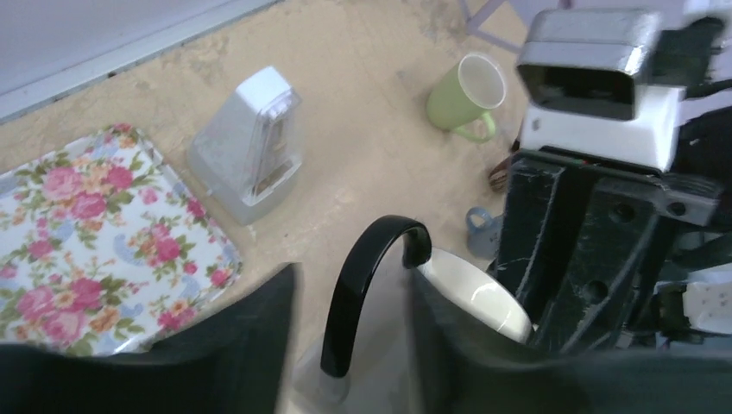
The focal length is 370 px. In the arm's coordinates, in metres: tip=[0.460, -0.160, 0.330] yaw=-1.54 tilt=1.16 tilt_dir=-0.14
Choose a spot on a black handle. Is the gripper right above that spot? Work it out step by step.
Black handle: at (389, 228)
Spot straight below the gripper: (352, 271)
Gap right in the picture ≈ 0.008 m
Gap up in the picture ≈ 0.015 m
Picture right, in the arm's axes = (cos(yaw), sin(yaw)) = (cos(-1.54), sin(-1.54)) = (0.031, -1.000)
Picture up, in the arm's axes = (-sin(yaw), cos(yaw)) = (1.000, 0.031)
Move = gap right × picture right + gap up × picture up = 0.008 × (0.031, -1.000) + 0.015 × (1.000, 0.031) = (0.015, -0.008) m
New position = tip + move = (0.460, -0.160) + (0.015, -0.008) = (0.475, -0.168) m
Distance to move = √(0.015² + (-0.008)²) = 0.017 m
Lined up (within 0.02 m)? 0.017 < 0.02, so yes
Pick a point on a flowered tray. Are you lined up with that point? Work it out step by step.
Flowered tray: at (120, 259)
Spot straight below the gripper: (352, 271)
Gap right in the picture ≈ -0.151 m
Gap up in the picture ≈ 0.040 m
Picture right, in the arm's axes = (cos(yaw), sin(yaw)) = (cos(-1.54), sin(-1.54)) = (0.031, -1.000)
Picture up, in the arm's axes = (-sin(yaw), cos(yaw)) = (1.000, 0.031)
Move = gap right × picture right + gap up × picture up = -0.151 × (0.031, -1.000) + 0.040 × (1.000, 0.031) = (0.035, 0.152) m
New position = tip + move = (0.460, -0.160) + (0.035, 0.152) = (0.495, -0.008) m
Distance to move = √(0.035² + 0.152²) = 0.156 m
Lined up (within 0.02 m)? 0.156 ≥ 0.02, so no
